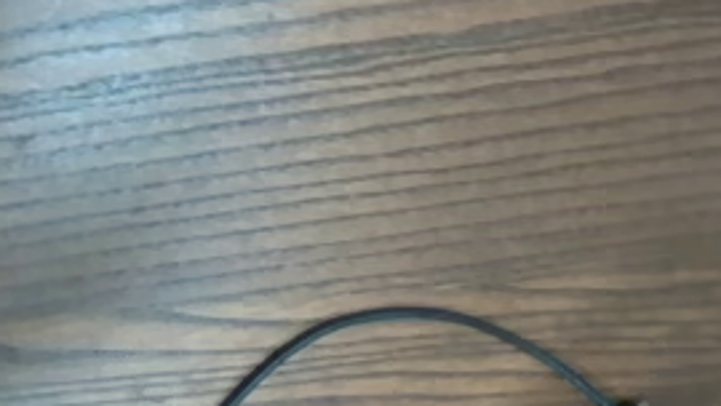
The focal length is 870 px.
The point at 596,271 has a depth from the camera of 15 inches.
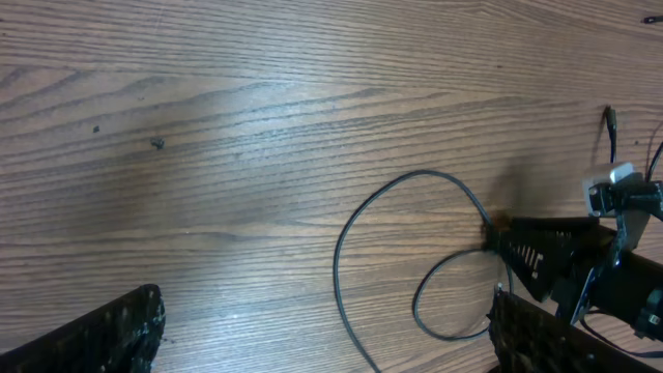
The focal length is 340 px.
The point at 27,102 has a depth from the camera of 9 inches.
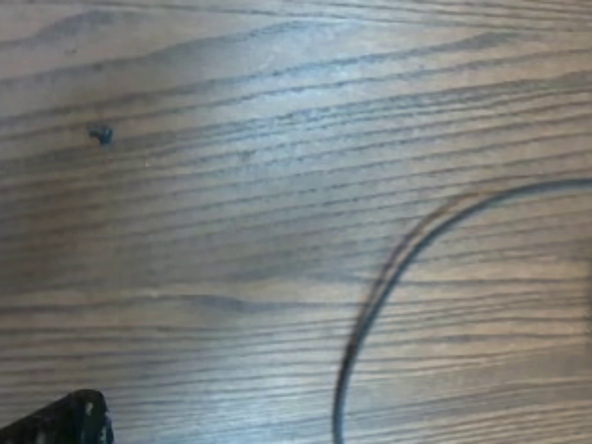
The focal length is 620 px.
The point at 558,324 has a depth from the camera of 13 inches.
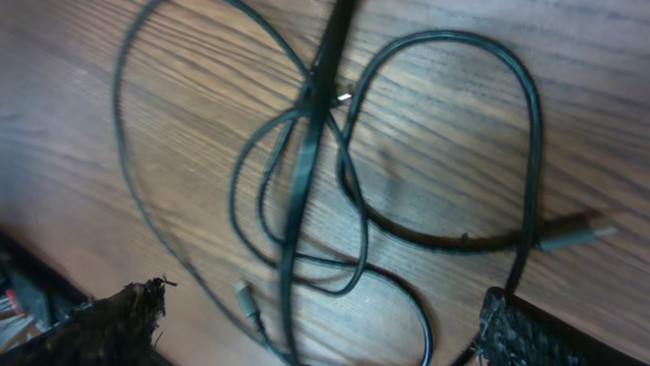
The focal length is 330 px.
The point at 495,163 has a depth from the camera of 6 inches.
